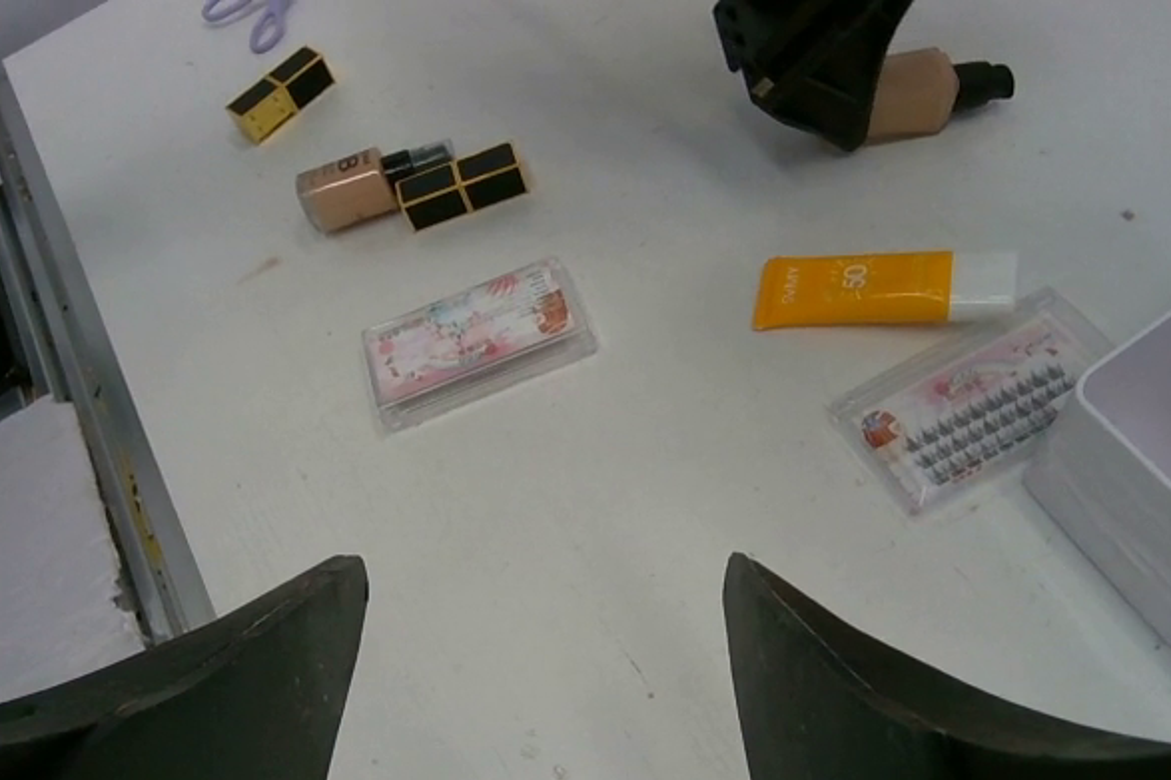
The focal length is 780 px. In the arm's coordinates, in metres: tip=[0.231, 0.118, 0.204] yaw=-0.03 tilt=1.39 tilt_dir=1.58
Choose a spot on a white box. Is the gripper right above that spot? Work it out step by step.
White box: at (1120, 473)
Where the gripper would land: (648, 755)
Gap right in the image ≈ 0.173 m
Gap up in the image ≈ 0.078 m
Image right, in the arm's axes = (cos(yaw), sin(yaw)) = (cos(-0.03), sin(-0.03)) = (1.000, -0.030)
Image up, in the arm's axes = (-sin(yaw), cos(yaw)) = (0.030, 1.000)
Move = gap right × image right + gap up × image up = 0.173 × (1.000, -0.030) + 0.078 × (0.030, 1.000) = (0.175, 0.073) m
New position = tip + move = (0.231, 0.118) + (0.175, 0.073) = (0.406, 0.191) m
Distance to move = √(0.175² + 0.073²) = 0.190 m
Lined up (within 0.02 m)? 0.190 ≥ 0.02, so no
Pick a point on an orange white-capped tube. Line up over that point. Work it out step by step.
Orange white-capped tube: at (880, 288)
Where the gripper would land: (648, 755)
Gap right in the image ≈ 0.119 m
Gap up in the image ≈ 0.203 m
Image right, in the arm's axes = (cos(yaw), sin(yaw)) = (cos(-0.03), sin(-0.03)) = (1.000, -0.030)
Image up, in the arm's axes = (-sin(yaw), cos(yaw)) = (0.030, 1.000)
Move = gap right × image right + gap up × image up = 0.119 × (1.000, -0.030) + 0.203 × (0.030, 1.000) = (0.125, 0.199) m
New position = tip + move = (0.231, 0.118) + (0.125, 0.199) = (0.356, 0.317) m
Distance to move = √(0.125² + 0.199²) = 0.235 m
Already lined up (within 0.02 m)? 0.235 ≥ 0.02, so no
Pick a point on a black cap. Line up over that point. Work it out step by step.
Black cap: at (982, 80)
Where the gripper would land: (648, 755)
Gap right in the image ≈ 0.193 m
Gap up in the image ≈ 0.333 m
Image right, in the arm's axes = (cos(yaw), sin(yaw)) = (cos(-0.03), sin(-0.03)) = (1.000, -0.030)
Image up, in the arm's axes = (-sin(yaw), cos(yaw)) = (0.030, 1.000)
Move = gap right × image right + gap up × image up = 0.193 × (1.000, -0.030) + 0.333 × (0.030, 1.000) = (0.203, 0.327) m
New position = tip + move = (0.231, 0.118) + (0.203, 0.327) = (0.434, 0.445) m
Distance to move = √(0.203² + 0.327²) = 0.385 m
Already lined up (within 0.02 m)? 0.385 ≥ 0.02, so no
